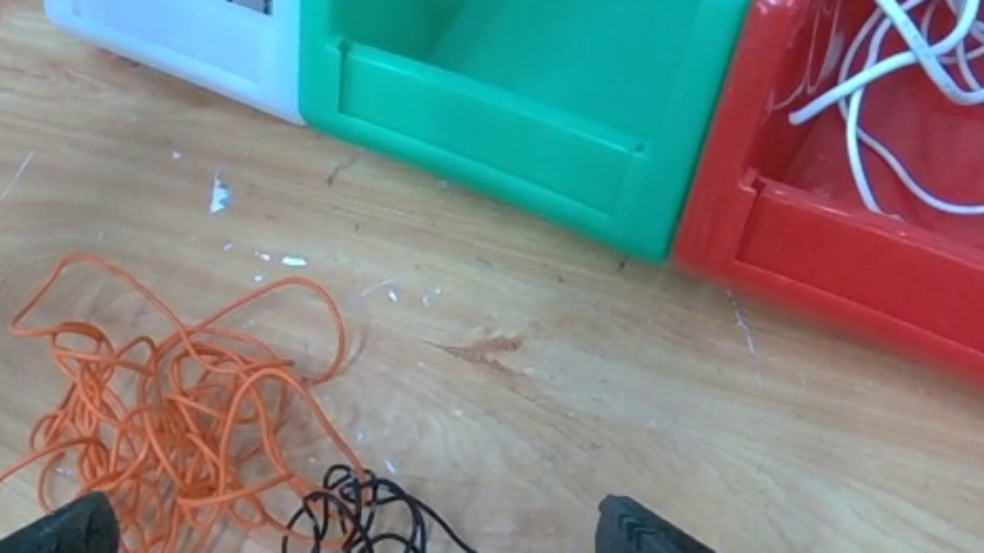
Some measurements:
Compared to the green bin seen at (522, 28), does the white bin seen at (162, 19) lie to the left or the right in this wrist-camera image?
left
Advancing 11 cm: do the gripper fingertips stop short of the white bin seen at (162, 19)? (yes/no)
yes
